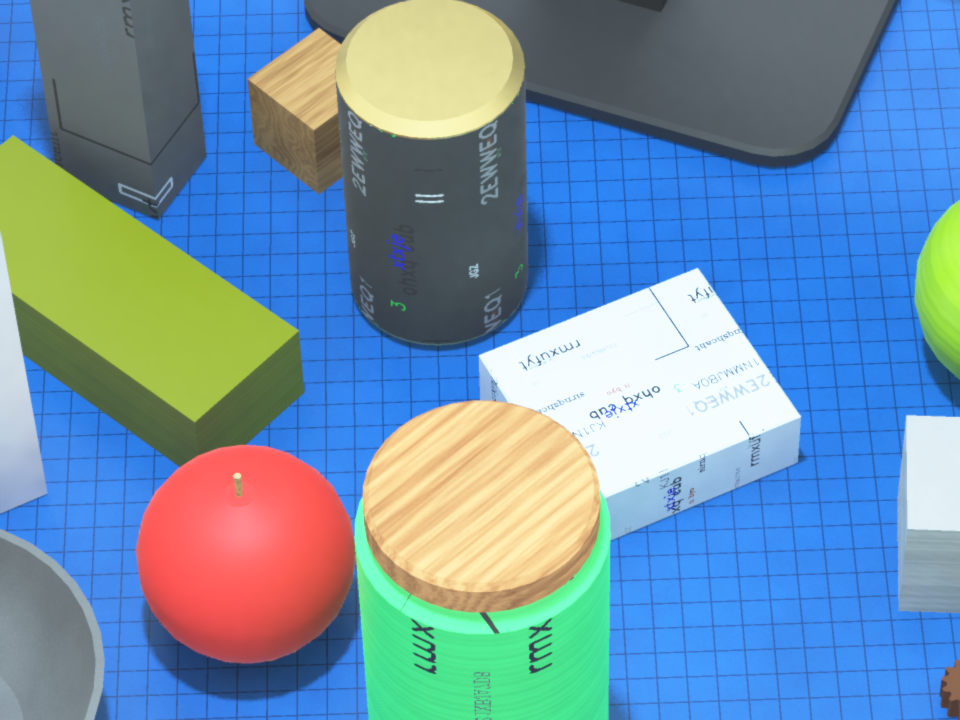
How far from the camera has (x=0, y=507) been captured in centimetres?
138.0

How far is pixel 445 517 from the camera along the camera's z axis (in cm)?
119.5

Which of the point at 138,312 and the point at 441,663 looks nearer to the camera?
the point at 441,663

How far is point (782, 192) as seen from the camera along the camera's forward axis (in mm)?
1470

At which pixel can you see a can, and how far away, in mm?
[434, 169], 1346 mm

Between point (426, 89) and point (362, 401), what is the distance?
0.132m

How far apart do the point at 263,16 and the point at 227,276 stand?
0.436 feet

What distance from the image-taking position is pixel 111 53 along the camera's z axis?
1.402 meters

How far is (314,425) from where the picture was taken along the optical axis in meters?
1.406

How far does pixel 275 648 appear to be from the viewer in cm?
131.0

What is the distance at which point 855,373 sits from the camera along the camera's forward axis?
1415 mm

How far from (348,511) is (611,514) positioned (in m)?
0.095

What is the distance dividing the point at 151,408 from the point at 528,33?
236mm

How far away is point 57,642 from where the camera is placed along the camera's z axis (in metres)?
1.322

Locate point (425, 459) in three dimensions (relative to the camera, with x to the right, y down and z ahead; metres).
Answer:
(-0.017, 0.031, 1.209)

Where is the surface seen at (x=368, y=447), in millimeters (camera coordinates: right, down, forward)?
(-40, 31, 1399)

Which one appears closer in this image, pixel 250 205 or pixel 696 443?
pixel 696 443

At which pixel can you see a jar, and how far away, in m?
[484, 570], 1.182 m

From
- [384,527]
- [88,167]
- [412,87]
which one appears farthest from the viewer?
[88,167]
